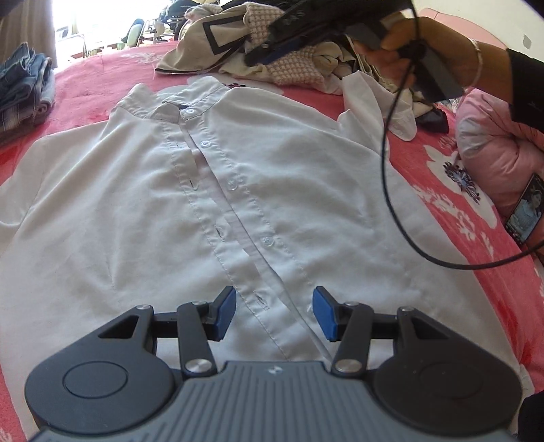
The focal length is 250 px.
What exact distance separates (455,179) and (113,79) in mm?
735

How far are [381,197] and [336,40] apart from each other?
0.420m

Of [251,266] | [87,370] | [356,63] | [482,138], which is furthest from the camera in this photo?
[356,63]

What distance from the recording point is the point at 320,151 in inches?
11.07

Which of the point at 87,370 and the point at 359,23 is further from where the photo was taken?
the point at 359,23

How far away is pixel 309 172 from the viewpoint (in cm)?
26.3

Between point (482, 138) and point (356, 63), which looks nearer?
point (482, 138)

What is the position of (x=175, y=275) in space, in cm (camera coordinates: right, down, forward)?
(-7.1, 3.2, 17.3)

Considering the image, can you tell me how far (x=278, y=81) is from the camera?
442mm

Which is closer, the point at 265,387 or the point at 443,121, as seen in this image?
the point at 265,387

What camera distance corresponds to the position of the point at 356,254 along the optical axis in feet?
0.712

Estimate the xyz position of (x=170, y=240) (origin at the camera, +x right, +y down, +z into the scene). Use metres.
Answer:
(-0.081, 0.007, 0.190)

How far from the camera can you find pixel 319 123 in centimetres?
31.3

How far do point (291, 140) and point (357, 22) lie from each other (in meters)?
0.157

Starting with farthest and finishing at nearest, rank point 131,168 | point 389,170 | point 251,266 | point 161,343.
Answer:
point 389,170 → point 131,168 → point 251,266 → point 161,343

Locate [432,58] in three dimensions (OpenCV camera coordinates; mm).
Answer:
(145, -157, 156)

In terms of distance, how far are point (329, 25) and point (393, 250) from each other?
0.221 metres

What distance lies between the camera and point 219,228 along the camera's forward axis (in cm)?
20.7

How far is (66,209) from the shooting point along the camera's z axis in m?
0.174

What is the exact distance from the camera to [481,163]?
0.388 metres

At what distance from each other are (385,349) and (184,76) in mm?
542

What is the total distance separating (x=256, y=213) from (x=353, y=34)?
194mm

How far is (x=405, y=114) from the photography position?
45.1cm
